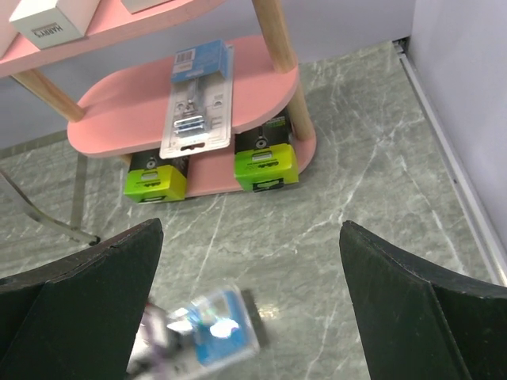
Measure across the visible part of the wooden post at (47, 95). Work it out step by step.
Actual size ~ 3.0 cm
Edge pixels: (43, 101), (55, 85)
Size in the image = sqrt((55 - 43)**2 + (101 - 85)**2) = 20 px
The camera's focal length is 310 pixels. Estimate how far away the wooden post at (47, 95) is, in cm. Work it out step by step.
Distance from the camera = focal length * actual size / size in the image = 310 * 3.0 / 20 = 46.5 cm
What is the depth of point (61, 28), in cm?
28.3
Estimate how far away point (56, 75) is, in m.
0.704
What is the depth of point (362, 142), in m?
0.568
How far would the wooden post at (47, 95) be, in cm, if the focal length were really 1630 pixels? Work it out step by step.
Distance from the camera = focal length * actual size / size in the image = 1630 * 3.0 / 20 = 244.5 cm
